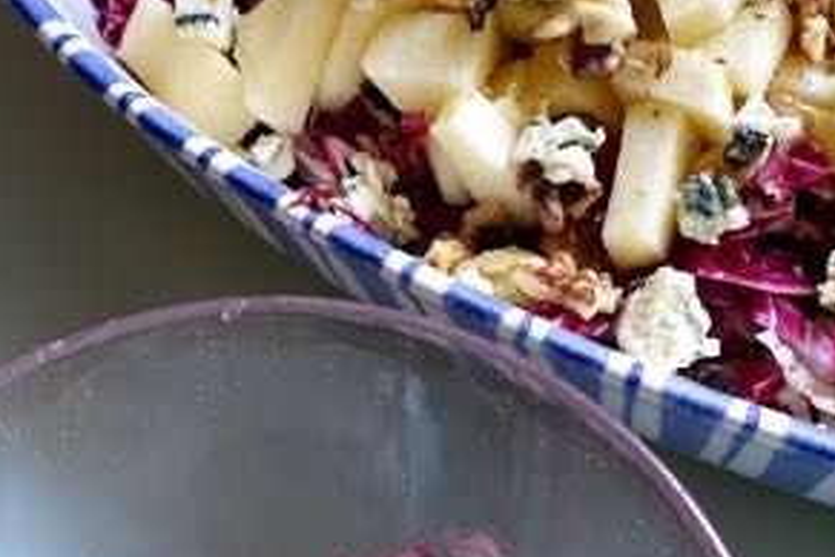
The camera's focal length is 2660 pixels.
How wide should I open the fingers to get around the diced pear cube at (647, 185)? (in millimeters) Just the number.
10

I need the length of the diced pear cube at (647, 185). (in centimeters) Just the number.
2.5

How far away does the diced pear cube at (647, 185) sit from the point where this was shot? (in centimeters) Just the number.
40.7

